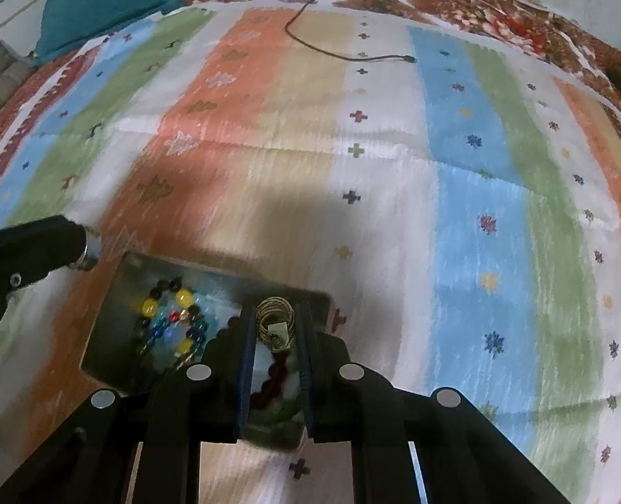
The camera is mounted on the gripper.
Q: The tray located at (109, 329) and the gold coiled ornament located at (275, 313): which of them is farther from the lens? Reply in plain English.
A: Between the tray located at (109, 329) and the gold coiled ornament located at (275, 313), the greater distance from the camera belongs to the tray.
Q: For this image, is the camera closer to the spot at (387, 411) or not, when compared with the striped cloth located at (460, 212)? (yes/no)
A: Yes
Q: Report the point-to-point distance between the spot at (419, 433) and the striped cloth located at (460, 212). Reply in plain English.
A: The spot at (419, 433) and the striped cloth located at (460, 212) are 25.1 centimetres apart.
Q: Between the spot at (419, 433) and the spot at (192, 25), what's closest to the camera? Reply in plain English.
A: The spot at (419, 433) and the spot at (192, 25) differ in depth, and the closer of them is the spot at (419, 433).
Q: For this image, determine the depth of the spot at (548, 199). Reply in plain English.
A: The spot at (548, 199) lies at roughly 28.8 centimetres from the camera.
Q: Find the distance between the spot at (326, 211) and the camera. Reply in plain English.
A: The spot at (326, 211) appears at a camera distance of 27.6 centimetres.
